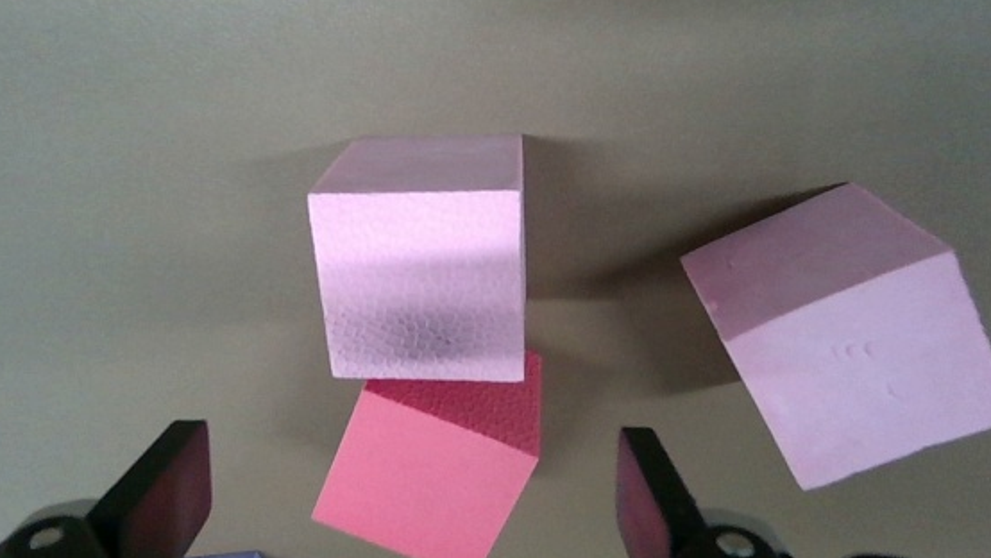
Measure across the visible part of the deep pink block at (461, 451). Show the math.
True size ≈ 6.0 cm
Edges: (355, 410), (528, 478)
Size in the image = sqrt((528 - 355)^2 + (478 - 410)^2) = 186 px
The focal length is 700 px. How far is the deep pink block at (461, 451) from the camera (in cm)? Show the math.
Depth = focal length * true size / size in the image = 700 * 6.0 / 186 = 22.6 cm
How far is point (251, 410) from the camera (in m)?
0.29
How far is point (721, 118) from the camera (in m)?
0.23
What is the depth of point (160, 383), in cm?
29.4
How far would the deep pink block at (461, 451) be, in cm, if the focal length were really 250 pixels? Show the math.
Depth = focal length * true size / size in the image = 250 * 6.0 / 186 = 8.1 cm
